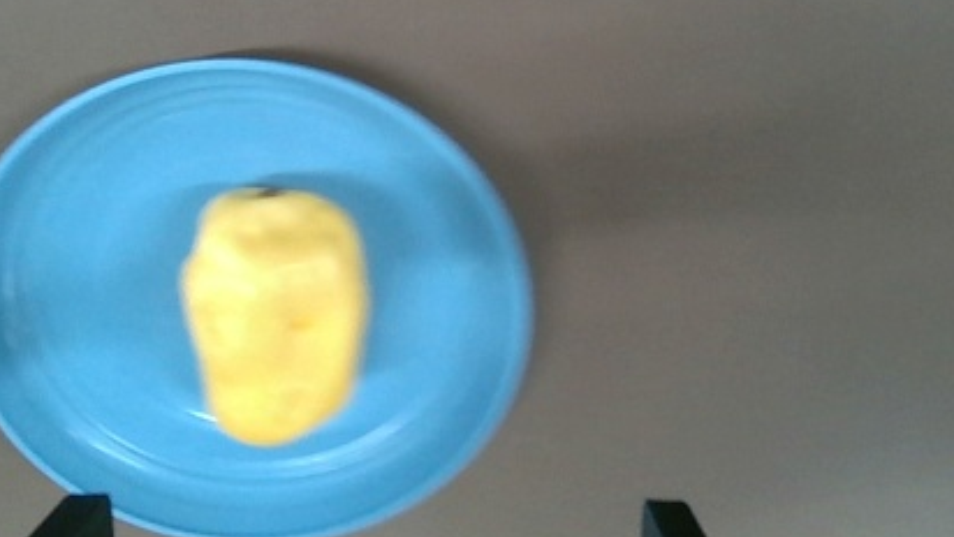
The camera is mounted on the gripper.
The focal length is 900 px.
1. To extend this photo's scene beyond the gripper, continuing away from the potato, should I add canvas on the right or left edge?
right
2. If I poke the potato on its right side, will it slide toward the centre of the photo?
no
